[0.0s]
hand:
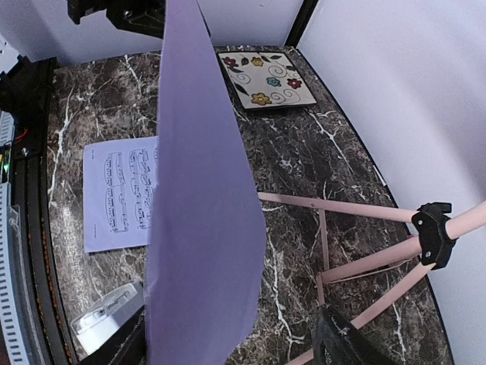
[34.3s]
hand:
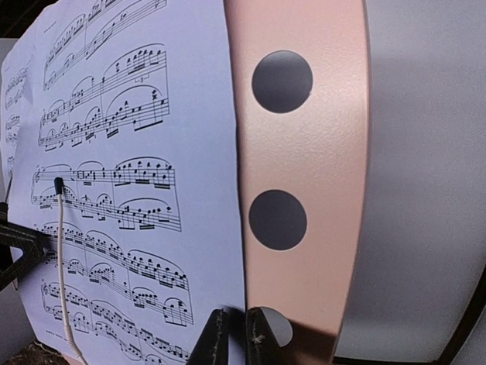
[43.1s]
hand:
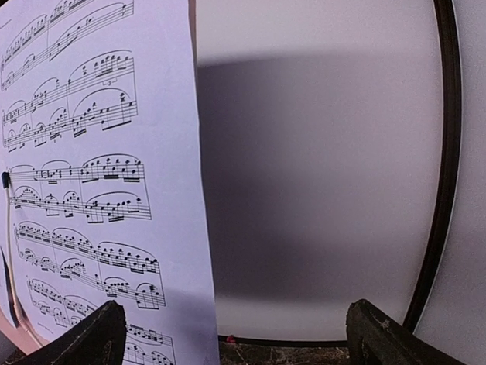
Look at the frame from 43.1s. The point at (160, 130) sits 105 mm from the camera.
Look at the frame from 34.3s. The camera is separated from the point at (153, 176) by 102 mm.
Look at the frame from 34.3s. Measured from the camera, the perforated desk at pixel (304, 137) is 75 mm away.
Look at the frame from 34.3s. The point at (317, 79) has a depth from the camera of 71 mm.
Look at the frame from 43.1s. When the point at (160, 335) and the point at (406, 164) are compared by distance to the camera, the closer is the point at (160, 335).
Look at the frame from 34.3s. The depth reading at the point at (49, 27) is 150 mm.
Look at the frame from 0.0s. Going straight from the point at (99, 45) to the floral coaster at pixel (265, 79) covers 451 mm.
